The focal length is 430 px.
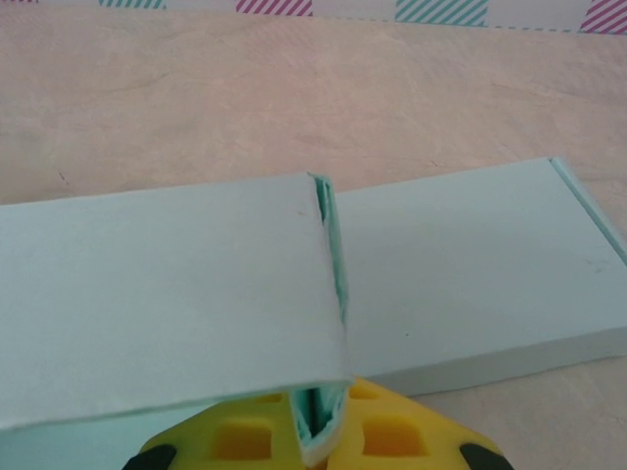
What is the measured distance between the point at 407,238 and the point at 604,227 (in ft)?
0.316

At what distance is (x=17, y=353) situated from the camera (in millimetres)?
60

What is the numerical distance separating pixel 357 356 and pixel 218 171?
0.608ft

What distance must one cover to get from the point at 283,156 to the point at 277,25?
19.4 cm

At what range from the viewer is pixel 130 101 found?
370mm

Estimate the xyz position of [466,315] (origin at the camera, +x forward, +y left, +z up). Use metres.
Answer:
(0.186, -0.067, -0.035)

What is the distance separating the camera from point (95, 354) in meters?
0.060

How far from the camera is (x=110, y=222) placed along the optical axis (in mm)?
76

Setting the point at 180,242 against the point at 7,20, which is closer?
the point at 180,242

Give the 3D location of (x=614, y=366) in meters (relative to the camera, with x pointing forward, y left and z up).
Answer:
(0.210, -0.149, -0.065)

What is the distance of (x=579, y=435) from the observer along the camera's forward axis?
192 mm

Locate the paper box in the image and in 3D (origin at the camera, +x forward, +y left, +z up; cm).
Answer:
[162, 302], at (6.6, 2.3, -1.1)

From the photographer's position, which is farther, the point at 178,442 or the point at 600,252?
the point at 600,252

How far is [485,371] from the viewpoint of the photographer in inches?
7.54

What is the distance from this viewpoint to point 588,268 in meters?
0.195

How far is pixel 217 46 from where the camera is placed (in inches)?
16.32

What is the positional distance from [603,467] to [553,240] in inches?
3.99

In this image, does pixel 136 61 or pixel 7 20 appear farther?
pixel 7 20
